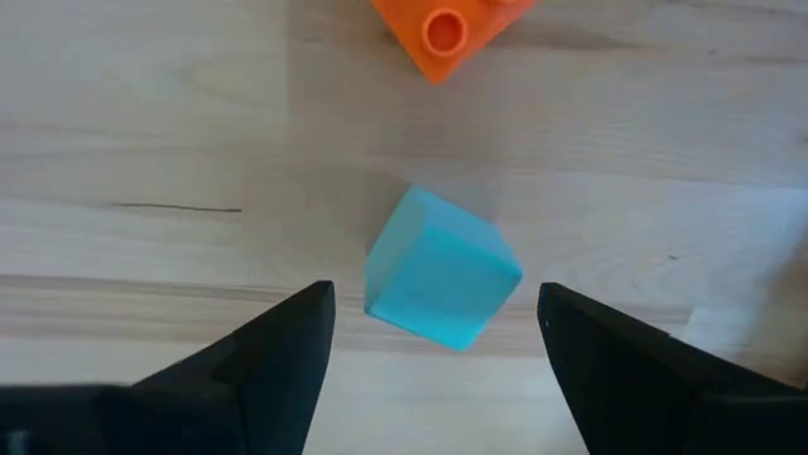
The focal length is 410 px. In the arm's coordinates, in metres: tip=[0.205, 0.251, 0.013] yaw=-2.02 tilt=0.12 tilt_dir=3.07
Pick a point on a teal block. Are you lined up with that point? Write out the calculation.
Teal block: at (441, 268)
Going straight down, the gripper lands at: (441, 293)
Gap right in the image ~ -0.001 m
Gap up in the image ~ 0.012 m
Image right, in the arm's axes = (cos(yaw), sin(yaw)) = (cos(-2.02), sin(-2.02)) = (-0.434, -0.901)
Image up, in the arm's axes = (-sin(yaw), cos(yaw)) = (0.901, -0.434)
Move = gap right * image right + gap up * image up = -0.001 * (-0.434, -0.901) + 0.012 * (0.901, -0.434) = (0.011, -0.004) m
Goal = tip + move = (0.205, 0.251) + (0.011, -0.004) = (0.216, 0.247) m
Distance to move = sqrt(0.011**2 + (-0.004)**2) = 0.012 m
Lined up (within 0.02 m)? 0.012 < 0.02, so yes
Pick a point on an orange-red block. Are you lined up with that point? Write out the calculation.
Orange-red block: at (450, 29)
Going straight down, the gripper lands at: (441, 293)
Gap right in the image ~ 0.000 m
Gap up in the image ~ 0.064 m
Image right, in the arm's axes = (cos(yaw), sin(yaw)) = (cos(-2.02), sin(-2.02)) = (-0.434, -0.901)
Image up, in the arm's axes = (-sin(yaw), cos(yaw)) = (0.901, -0.434)
Move = gap right * image right + gap up * image up = 0.000 * (-0.434, -0.901) + 0.064 * (0.901, -0.434) = (0.058, -0.028) m
Goal = tip + move = (0.205, 0.251) + (0.058, -0.028) = (0.263, 0.223) m
Distance to move = sqrt(0.058**2 + (-0.028)**2) = 0.064 m
Lined up (within 0.02 m)? 0.064 >= 0.02, so no
